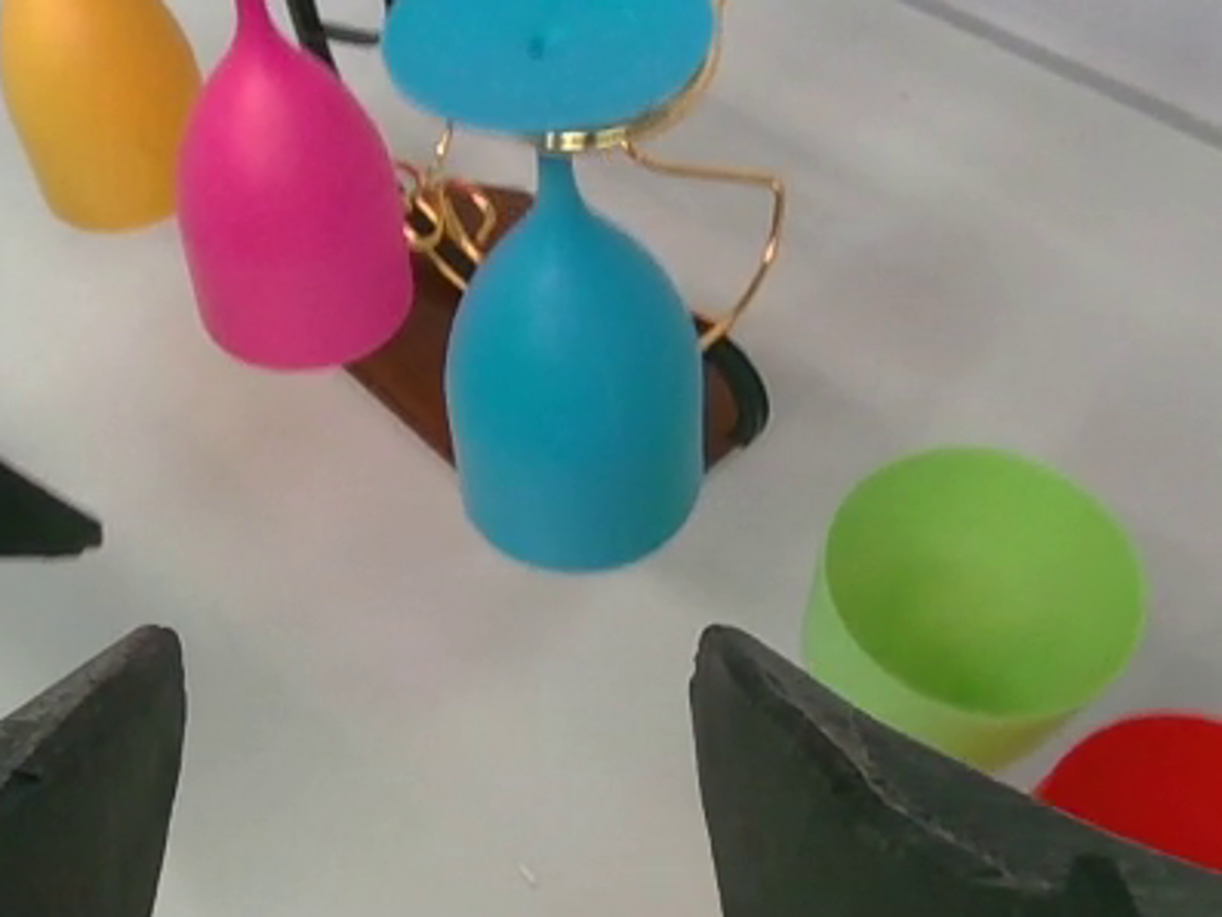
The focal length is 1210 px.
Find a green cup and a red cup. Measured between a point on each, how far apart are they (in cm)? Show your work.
Green cup: at (977, 601), depth ~ 37.0 cm
Red cup: at (1201, 789), depth ~ 29.8 cm
Gap across the image ~ 4.9 cm
Depth gap = 37.0 - 29.8 = 7.2 cm
Straight-line distance = sqrt(gap across the image**2 + depth gap**2) = sqrt(4.9**2 + 7.2**2) = 8.7 cm
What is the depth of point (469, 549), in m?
0.526
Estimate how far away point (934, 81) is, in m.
0.667
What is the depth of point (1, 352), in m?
0.603
